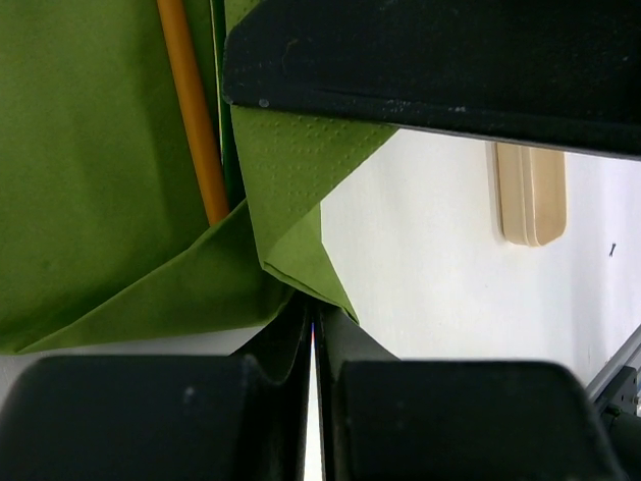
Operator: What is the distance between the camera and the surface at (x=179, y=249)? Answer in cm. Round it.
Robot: 13 centimeters
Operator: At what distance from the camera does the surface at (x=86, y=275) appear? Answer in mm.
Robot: 113 millimeters
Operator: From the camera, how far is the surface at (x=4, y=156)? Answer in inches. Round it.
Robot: 4 inches
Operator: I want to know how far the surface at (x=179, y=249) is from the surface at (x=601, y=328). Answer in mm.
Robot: 418 millimeters
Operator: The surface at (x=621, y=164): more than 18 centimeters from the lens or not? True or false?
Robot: true
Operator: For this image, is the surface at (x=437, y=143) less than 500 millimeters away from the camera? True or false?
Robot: true
